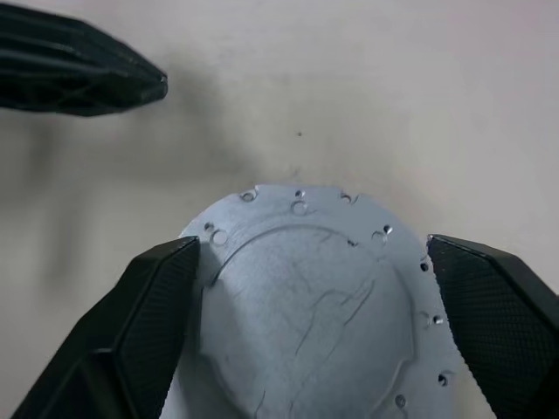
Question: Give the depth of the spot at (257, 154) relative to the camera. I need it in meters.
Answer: 0.172 meters

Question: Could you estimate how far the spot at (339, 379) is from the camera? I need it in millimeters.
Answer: 85 millimeters

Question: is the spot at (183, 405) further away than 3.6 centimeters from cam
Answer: Yes

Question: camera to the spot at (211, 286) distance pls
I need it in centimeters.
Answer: 9.5 centimeters

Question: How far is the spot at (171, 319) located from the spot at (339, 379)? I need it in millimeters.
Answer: 44 millimeters

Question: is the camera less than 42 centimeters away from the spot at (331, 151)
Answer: Yes

